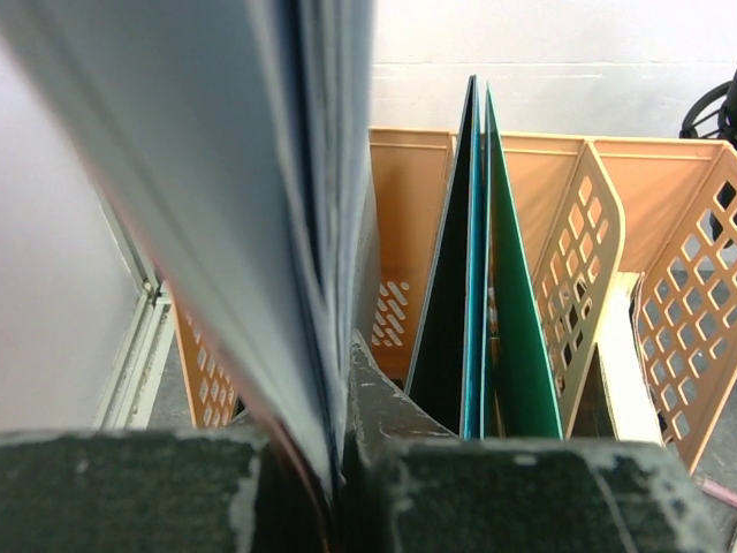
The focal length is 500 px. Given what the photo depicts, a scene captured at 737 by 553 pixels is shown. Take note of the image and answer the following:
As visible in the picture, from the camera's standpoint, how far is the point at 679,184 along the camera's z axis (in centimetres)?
32.3

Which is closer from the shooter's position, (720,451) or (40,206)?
(40,206)

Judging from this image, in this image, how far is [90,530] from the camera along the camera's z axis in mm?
30

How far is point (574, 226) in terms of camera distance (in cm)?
32.1

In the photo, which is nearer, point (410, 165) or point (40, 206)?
point (410, 165)

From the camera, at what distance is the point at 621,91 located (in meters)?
0.497

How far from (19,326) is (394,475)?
45.3 centimetres

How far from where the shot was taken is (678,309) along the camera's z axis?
0.347m

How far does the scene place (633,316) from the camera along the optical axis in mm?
290

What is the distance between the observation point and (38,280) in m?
0.411

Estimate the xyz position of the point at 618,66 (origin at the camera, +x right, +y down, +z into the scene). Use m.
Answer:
(0.236, -0.198, 0.480)

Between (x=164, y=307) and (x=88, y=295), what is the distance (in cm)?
10.8

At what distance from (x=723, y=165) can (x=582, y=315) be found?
122mm

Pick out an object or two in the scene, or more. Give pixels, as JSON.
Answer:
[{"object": "clipboard", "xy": [228, 173]}]

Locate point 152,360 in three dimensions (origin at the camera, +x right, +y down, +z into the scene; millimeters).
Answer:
(-238, 92, 536)

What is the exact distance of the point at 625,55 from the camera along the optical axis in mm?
474

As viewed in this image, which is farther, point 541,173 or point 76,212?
point 76,212

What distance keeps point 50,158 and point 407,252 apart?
32.8 centimetres
